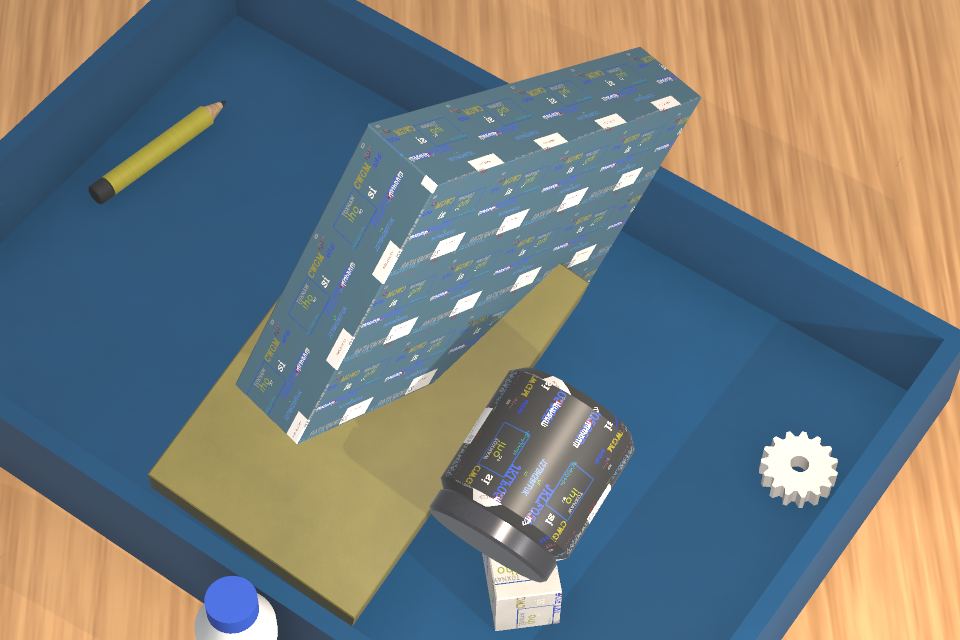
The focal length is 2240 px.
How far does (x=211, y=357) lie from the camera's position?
147.6 cm

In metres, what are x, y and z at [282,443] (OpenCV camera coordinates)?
(-0.118, 0.074, 1.341)

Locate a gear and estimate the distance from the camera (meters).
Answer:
(793,480), 1.412 meters

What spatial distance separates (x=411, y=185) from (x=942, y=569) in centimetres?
45.8

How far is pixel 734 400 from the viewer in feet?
4.793

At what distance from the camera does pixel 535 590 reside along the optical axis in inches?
52.52

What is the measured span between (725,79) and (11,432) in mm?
581

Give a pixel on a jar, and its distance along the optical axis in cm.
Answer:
[532,473], 127.3 cm

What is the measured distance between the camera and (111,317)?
1493 millimetres

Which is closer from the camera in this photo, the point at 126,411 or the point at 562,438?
the point at 562,438

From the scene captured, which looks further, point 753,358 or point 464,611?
point 753,358

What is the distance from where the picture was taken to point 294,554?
132.5 cm

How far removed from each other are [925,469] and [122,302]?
1.773 ft

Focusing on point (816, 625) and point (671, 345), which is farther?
point (671, 345)

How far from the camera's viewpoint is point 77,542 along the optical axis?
140.0 centimetres

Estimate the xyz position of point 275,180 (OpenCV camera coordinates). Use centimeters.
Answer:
(-14.3, -9.7, 156.0)

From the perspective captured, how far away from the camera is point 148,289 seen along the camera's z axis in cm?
150.7

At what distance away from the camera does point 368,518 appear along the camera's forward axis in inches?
52.54

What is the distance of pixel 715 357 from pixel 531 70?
27.8 cm
